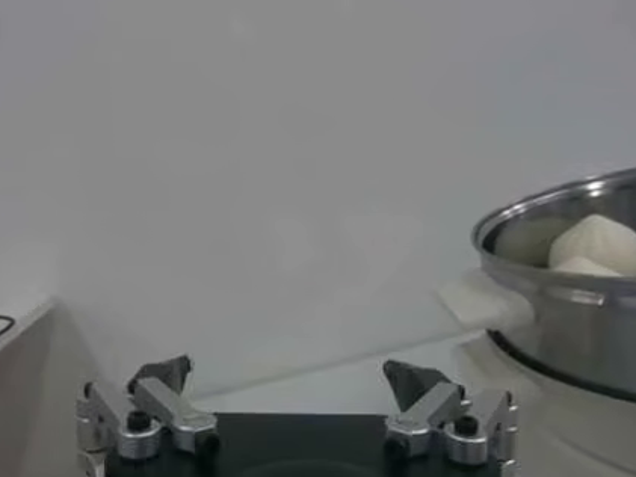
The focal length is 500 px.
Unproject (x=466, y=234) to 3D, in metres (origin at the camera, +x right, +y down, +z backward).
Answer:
(0.194, -0.005, -0.680)

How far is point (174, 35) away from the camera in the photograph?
23.23 inches

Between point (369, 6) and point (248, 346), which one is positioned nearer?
point (369, 6)

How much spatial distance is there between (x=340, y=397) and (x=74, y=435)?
1.298 feet

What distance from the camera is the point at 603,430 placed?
0.313 m

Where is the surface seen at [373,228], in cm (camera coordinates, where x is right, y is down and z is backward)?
(7.1, -1.3, -66.5)

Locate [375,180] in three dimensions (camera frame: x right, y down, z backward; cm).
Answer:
(7.2, -7.4, -65.2)

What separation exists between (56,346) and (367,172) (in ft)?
1.593

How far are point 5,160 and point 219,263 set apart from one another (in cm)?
30.5

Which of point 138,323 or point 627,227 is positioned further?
point 138,323

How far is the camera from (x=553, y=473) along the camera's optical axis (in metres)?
0.366

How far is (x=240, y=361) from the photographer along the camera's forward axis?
2.248 feet

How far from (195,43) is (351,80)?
0.196m

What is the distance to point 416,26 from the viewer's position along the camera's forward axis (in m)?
0.618

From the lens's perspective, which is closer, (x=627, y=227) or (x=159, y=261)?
(x=627, y=227)

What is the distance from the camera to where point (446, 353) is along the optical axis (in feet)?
2.152

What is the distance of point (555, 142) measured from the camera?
0.664 meters

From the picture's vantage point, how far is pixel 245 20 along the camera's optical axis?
0.596 meters

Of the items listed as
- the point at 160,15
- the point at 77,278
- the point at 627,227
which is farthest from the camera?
the point at 77,278

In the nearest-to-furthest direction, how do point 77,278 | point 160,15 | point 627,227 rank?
1. point 627,227
2. point 160,15
3. point 77,278

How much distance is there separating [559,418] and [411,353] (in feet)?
1.115

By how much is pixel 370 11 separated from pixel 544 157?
289mm

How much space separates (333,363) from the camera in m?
0.699
